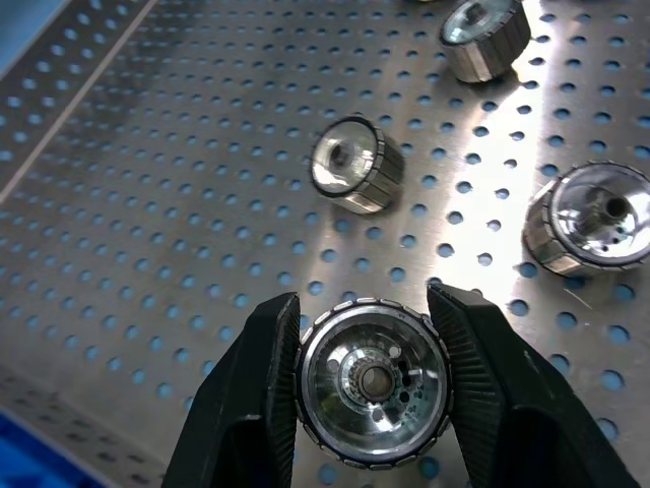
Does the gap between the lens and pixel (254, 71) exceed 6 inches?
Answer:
Yes
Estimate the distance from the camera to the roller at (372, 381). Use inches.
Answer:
3.7 inches
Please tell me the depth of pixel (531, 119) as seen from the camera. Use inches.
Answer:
7.1 inches
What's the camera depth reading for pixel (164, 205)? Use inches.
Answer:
8.8 inches
